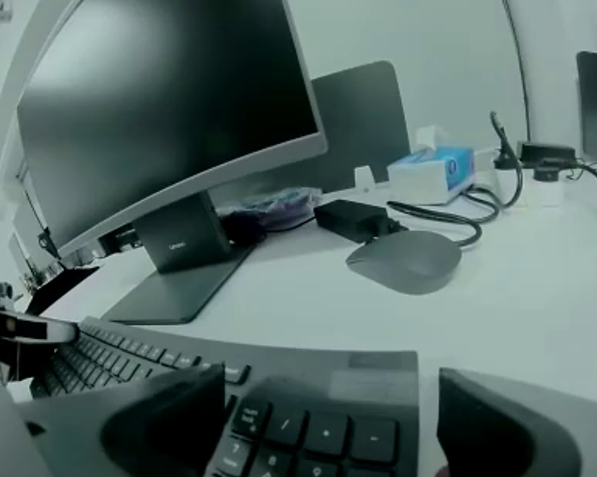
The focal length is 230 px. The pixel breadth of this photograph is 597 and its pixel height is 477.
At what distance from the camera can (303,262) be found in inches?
11.04

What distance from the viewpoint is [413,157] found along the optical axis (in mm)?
337

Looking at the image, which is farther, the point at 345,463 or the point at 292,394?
the point at 292,394

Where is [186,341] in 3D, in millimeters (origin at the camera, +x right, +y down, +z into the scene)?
(-88, 78, 165)

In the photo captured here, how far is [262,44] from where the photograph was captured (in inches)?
6.33

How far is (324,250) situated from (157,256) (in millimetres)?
291

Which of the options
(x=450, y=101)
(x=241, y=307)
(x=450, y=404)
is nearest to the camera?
(x=450, y=404)

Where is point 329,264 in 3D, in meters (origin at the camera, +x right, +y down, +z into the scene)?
(0.034, 0.028, 0.258)

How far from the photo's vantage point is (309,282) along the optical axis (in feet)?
0.77

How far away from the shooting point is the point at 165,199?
0.24m

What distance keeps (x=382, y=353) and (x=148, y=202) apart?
27.3cm

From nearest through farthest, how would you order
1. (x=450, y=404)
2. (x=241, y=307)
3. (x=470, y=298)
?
(x=450, y=404) < (x=470, y=298) < (x=241, y=307)

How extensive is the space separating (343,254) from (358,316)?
0.356ft

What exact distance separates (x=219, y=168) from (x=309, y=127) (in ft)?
0.29

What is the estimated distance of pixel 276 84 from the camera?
0.557ft

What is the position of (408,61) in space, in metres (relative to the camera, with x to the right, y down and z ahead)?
(0.312, -0.539, 0.565)

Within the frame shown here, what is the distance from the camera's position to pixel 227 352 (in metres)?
0.14

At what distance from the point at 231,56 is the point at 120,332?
11.45 inches

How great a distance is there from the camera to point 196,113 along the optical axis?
19.6 centimetres

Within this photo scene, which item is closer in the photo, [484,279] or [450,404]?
[450,404]

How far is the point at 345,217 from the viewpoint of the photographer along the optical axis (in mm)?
297

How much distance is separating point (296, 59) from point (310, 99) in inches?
1.35

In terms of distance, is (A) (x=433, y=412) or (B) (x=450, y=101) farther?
(B) (x=450, y=101)
